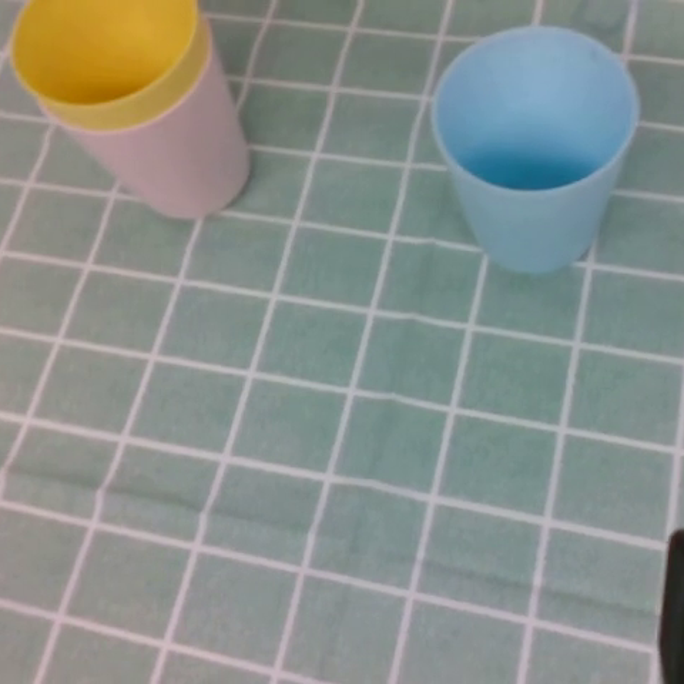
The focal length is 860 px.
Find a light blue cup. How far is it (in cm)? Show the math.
Pixel: (536, 107)
Edges: (484, 249), (565, 30)
Span in the image = √((565 - 484)² + (249 - 30)²) = 233 px
Real span ≈ 9.6 cm
Depth = focal length · real span / span in the image = 860 · 9.6 / 233 = 35.4 cm
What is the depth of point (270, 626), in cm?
35.7
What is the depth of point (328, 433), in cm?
38.2
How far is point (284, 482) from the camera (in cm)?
37.7
